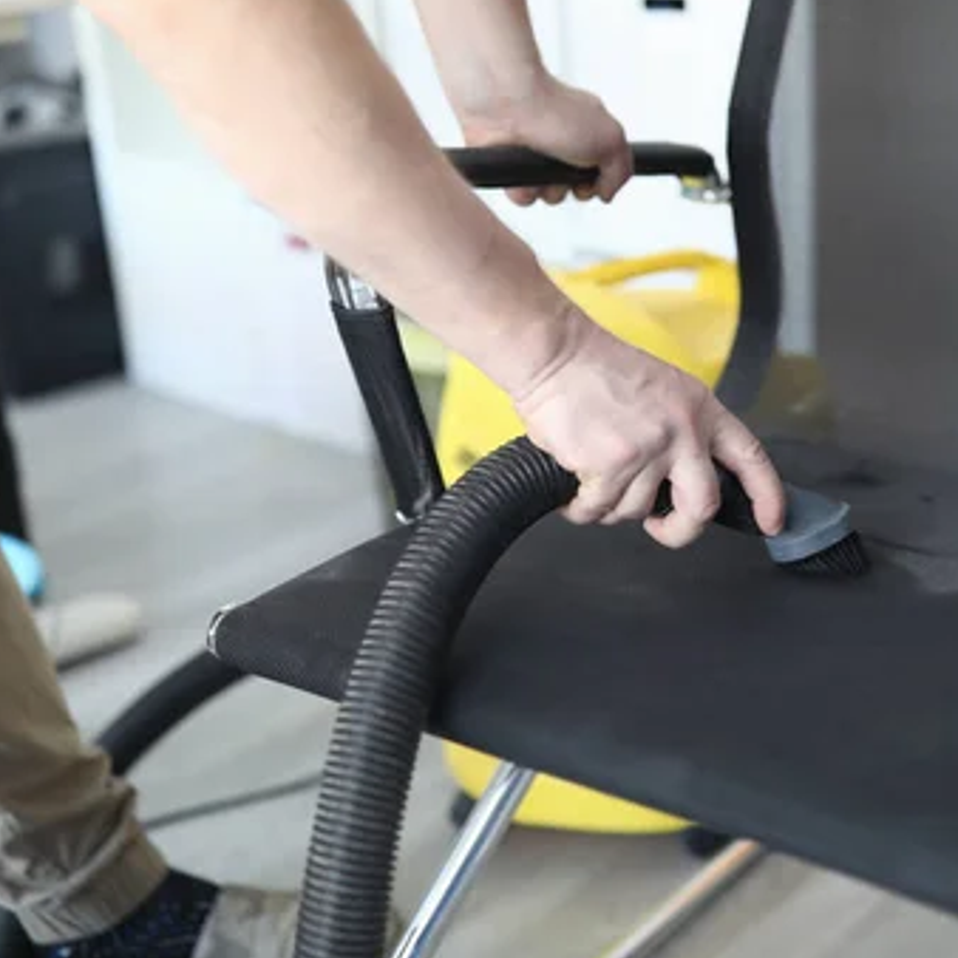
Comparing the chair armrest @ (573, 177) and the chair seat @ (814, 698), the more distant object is the chair armrest.
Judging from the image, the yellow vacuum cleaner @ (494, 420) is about 1.4 feet long.
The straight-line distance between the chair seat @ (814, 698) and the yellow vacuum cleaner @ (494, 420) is 2.0 feet.
